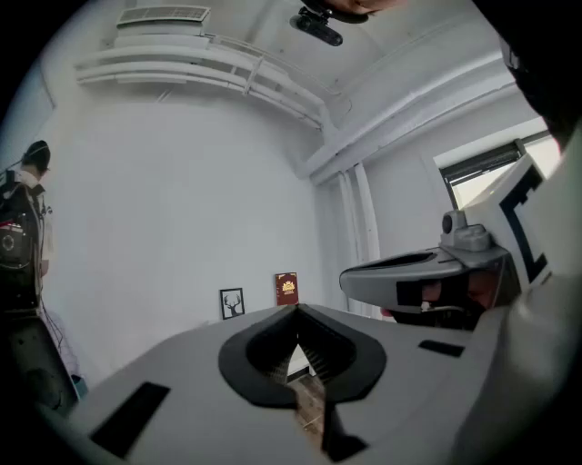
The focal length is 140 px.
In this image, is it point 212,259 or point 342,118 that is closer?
point 212,259

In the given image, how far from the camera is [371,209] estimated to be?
1.029m

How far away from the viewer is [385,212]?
1051mm

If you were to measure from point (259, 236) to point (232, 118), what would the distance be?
1.261m

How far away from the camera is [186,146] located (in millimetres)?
821

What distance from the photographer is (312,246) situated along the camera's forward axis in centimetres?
129.9

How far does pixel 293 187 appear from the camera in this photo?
1.319m

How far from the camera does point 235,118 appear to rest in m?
1.100

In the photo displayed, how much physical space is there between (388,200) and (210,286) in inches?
60.21

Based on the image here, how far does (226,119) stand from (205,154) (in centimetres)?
53.1

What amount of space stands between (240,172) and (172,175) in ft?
1.729

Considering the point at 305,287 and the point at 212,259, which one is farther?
the point at 305,287

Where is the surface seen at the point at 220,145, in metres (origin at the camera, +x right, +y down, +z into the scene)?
(-0.620, -0.769, 0.981)

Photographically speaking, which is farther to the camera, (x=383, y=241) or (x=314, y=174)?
(x=314, y=174)

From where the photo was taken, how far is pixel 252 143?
3.797 ft

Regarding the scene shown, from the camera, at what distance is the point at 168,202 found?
0.717 m

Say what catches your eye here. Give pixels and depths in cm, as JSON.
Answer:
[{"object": "red book", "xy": [286, 288], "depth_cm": 101.7}]

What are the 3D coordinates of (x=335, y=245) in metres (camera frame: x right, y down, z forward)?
(0.476, 0.125, 1.483)
